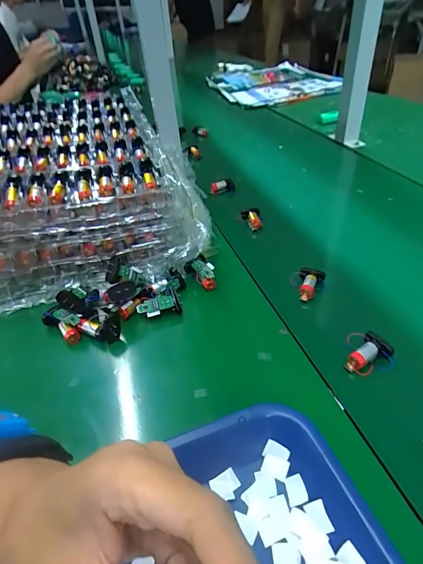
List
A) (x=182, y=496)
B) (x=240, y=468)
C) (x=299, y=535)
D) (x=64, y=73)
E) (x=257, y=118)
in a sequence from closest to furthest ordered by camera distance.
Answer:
(x=182, y=496)
(x=299, y=535)
(x=240, y=468)
(x=257, y=118)
(x=64, y=73)

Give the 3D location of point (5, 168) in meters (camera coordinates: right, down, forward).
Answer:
(-0.291, -0.161, 0.495)

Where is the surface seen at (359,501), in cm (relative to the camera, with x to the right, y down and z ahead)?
(10.2, 15.2, 24.2)

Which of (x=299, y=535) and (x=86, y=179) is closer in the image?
(x=299, y=535)

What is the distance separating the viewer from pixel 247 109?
114.5 cm

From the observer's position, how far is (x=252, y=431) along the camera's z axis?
293 millimetres

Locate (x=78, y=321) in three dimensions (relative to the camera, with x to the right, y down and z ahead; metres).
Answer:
(-0.154, 0.045, 0.406)

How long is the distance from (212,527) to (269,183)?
2.362 ft

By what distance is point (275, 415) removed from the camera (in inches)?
11.47

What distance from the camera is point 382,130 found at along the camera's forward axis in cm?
90.9

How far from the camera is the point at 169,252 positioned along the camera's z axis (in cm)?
45.4

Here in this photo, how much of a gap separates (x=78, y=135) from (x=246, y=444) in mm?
557

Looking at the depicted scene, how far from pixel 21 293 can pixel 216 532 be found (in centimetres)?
43.4

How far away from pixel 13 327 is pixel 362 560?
1.379 ft

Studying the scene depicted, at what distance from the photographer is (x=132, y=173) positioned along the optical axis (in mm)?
462

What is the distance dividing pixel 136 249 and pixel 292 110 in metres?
1.04

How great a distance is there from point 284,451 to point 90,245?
13.78 inches

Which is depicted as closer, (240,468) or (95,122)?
(240,468)

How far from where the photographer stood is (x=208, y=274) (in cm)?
46.4

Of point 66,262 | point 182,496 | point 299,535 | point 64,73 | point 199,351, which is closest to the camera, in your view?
point 182,496

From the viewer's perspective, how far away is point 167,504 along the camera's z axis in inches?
4.78

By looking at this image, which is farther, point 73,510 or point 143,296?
point 143,296

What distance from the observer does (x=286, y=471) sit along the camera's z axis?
28.1 cm
